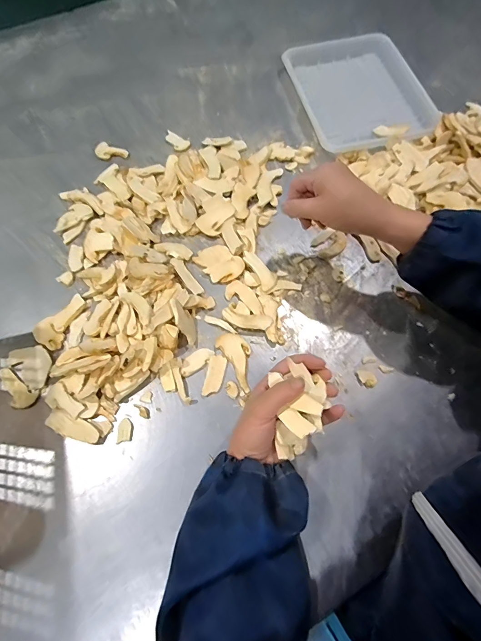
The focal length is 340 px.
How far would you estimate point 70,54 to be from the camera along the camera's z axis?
650mm

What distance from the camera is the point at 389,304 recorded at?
447mm

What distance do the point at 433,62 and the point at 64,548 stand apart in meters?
0.945

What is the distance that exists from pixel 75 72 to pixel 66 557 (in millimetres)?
761

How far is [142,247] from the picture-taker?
1.493 ft

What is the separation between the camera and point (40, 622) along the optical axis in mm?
315

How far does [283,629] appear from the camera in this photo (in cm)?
27.3

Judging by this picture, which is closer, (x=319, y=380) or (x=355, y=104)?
(x=319, y=380)

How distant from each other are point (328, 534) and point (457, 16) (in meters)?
0.945

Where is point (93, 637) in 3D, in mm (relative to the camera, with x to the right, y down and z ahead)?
(-133, 288, 312)

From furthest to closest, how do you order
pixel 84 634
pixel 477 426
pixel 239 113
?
pixel 239 113 → pixel 477 426 → pixel 84 634

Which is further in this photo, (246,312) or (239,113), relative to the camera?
(239,113)

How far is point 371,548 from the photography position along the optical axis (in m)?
0.342

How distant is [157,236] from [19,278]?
0.624ft

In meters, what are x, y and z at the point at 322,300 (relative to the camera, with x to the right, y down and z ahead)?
(0.107, -0.027, 0.450)

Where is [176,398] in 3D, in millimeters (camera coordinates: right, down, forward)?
(-75, 90, 399)

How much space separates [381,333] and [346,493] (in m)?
0.191

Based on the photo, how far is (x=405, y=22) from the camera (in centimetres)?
69.6

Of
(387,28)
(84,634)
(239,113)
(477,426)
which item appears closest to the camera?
(84,634)

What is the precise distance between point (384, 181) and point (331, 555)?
473 mm

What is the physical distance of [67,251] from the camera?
18.73 inches

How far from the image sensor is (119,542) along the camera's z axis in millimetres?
338

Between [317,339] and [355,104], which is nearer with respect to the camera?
[317,339]
